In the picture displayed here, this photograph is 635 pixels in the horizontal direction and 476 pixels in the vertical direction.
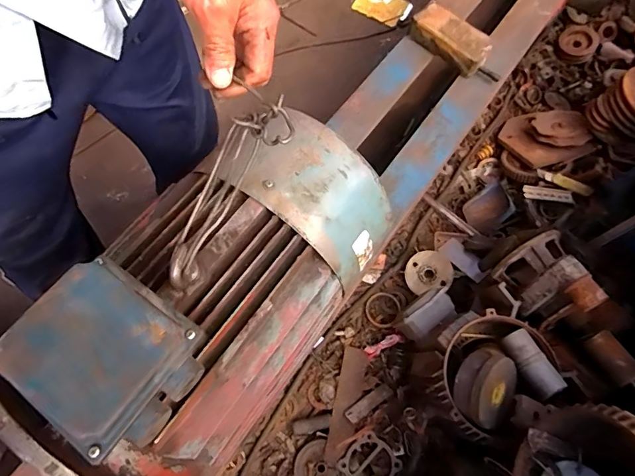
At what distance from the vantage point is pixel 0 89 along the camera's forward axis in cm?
43.0

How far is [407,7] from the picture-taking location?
142.0 centimetres

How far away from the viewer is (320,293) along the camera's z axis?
476 millimetres

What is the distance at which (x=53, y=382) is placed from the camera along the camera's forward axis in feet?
0.997

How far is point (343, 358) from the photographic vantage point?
97.8 centimetres

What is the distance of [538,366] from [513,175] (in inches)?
21.21

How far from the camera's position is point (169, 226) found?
442 millimetres

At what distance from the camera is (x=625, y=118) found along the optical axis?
3.267 feet

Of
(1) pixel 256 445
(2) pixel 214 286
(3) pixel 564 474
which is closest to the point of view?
(2) pixel 214 286

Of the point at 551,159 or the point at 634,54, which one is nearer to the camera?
the point at 551,159

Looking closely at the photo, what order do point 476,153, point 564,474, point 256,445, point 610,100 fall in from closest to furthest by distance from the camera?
point 564,474 < point 256,445 < point 610,100 < point 476,153

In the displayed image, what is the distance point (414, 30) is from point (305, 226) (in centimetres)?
61.6

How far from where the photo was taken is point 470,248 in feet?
3.477

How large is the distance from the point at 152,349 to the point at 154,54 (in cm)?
40.9

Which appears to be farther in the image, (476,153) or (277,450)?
(476,153)

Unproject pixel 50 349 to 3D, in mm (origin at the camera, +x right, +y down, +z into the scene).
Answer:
(-198, 83, 312)

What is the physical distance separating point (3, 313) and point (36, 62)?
2.942 ft

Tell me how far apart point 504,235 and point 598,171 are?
270mm

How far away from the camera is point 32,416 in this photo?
1.194 feet

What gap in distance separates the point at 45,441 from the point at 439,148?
71.4 centimetres

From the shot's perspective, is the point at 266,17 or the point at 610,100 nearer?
the point at 266,17

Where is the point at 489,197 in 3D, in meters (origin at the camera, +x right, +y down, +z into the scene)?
(0.445, -0.106, 1.091)

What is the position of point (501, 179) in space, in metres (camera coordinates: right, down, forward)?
(0.491, -0.155, 1.126)
